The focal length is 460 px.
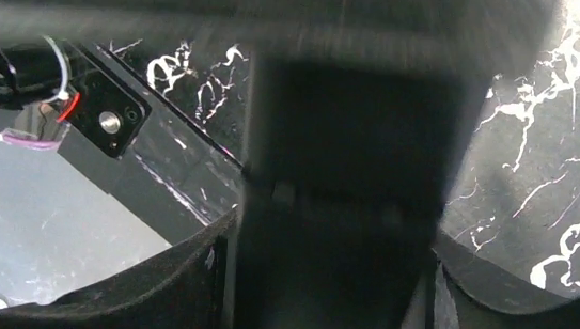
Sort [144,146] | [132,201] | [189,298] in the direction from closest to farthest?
[189,298], [144,146], [132,201]

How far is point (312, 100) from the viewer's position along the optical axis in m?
0.072

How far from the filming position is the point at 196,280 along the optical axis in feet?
0.302

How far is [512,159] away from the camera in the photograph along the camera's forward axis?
329 mm

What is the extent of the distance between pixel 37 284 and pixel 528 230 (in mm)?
538

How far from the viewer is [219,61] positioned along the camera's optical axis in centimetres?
38.4

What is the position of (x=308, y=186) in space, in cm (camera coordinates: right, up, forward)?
(0.3, -0.4, 8.1)

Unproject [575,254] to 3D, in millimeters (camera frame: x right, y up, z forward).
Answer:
(224, -71, 339)

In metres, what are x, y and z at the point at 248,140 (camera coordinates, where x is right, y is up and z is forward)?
(-0.007, 0.004, 0.083)

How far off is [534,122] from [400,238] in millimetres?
281

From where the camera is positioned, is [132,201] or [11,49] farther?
[132,201]

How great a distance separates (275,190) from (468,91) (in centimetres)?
3.8

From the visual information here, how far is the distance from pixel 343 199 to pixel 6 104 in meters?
0.353

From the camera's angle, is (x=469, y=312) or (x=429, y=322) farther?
(x=429, y=322)

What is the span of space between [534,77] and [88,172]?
412 mm

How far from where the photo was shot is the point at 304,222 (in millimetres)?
86

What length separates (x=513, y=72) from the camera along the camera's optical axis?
57 millimetres

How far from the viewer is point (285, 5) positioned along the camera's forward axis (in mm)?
57

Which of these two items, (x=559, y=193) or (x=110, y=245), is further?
(x=110, y=245)

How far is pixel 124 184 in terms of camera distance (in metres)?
0.470

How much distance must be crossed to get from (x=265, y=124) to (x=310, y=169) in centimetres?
1.1

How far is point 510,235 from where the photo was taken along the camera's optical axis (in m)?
0.352

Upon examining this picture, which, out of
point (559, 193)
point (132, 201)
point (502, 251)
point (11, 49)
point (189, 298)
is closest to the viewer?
point (189, 298)
